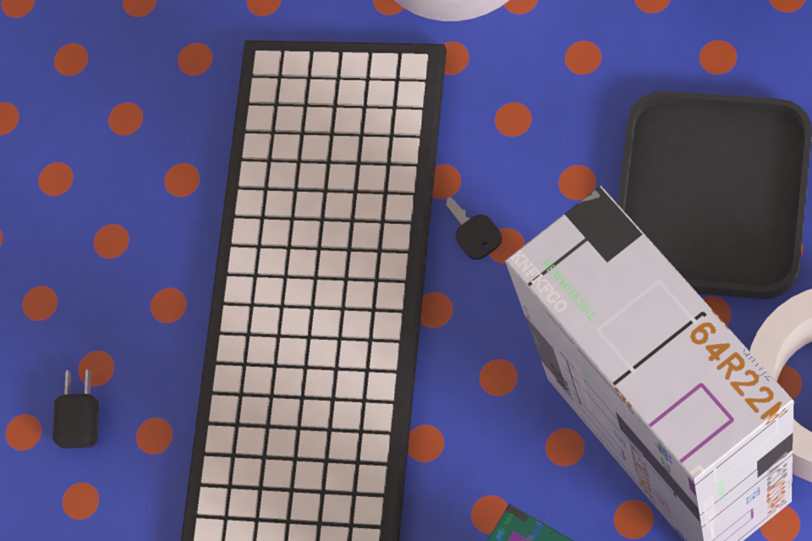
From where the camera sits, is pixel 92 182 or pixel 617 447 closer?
pixel 617 447

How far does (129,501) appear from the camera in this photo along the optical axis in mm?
1322

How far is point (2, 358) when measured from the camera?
4.483ft

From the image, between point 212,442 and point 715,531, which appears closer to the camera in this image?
point 715,531

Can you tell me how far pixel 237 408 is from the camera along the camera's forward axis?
131.5cm

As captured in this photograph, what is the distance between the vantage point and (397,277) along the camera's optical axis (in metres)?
1.323

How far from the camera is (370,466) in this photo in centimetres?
128.7

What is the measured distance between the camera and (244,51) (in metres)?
1.394

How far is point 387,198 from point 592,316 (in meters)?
0.287

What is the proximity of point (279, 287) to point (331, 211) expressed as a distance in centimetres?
5.8

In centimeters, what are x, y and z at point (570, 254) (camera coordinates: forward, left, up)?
(109.4, -8.3, 0.8)

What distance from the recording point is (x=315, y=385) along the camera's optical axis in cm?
130.9

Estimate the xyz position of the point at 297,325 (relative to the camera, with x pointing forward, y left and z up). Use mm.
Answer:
(1323, 66, -34)

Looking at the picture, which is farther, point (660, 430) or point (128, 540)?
point (128, 540)

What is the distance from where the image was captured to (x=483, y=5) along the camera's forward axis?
1.378 meters

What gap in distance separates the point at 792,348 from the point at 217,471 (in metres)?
0.348

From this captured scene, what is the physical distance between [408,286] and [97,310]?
20.0 cm

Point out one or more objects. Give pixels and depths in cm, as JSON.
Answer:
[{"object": "keyboard", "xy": [317, 294], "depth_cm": 132.8}, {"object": "box", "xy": [655, 373], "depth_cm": 106.7}]
